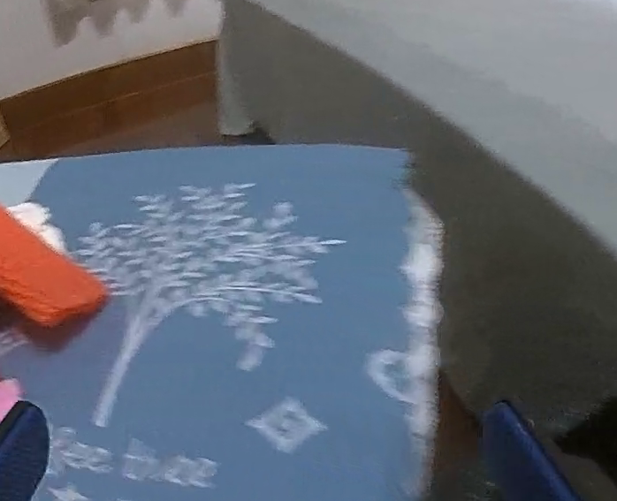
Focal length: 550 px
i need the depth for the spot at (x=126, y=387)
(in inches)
Around 10.6 inches.
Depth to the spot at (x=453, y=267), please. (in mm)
Approximately 733 millimetres.
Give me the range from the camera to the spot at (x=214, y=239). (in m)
Its depth is about 0.367 metres.
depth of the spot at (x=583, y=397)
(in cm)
That's 21.5 centimetres.
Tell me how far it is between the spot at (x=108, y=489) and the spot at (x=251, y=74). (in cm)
Approximately 146.9 centimetres.
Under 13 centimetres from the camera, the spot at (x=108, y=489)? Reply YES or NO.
NO
